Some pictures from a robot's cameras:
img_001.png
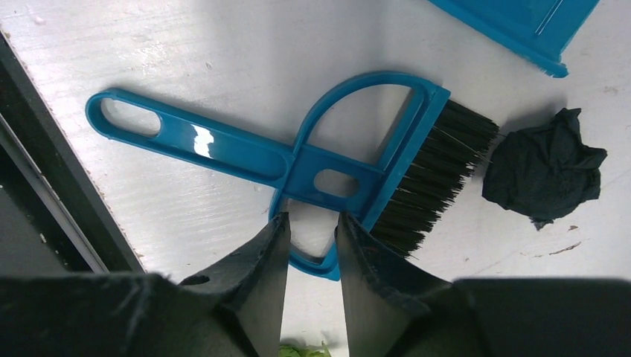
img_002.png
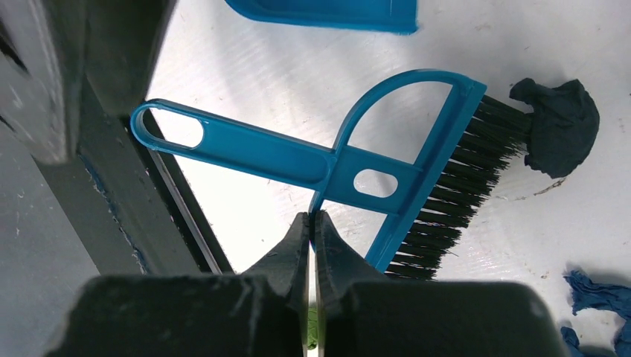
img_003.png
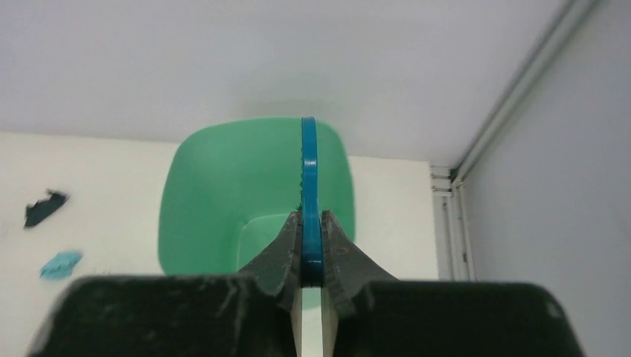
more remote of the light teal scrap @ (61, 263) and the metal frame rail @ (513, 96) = light teal scrap
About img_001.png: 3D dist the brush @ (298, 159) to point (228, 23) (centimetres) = 5.8
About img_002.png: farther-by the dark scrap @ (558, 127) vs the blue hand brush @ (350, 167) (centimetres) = 2.3
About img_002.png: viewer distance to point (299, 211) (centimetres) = 23.3
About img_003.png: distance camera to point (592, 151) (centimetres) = 34.4
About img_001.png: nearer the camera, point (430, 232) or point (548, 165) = point (548, 165)
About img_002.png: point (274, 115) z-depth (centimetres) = 21.8
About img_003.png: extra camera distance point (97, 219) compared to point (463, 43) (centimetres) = 19.8
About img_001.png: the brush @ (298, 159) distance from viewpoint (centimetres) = 13.7
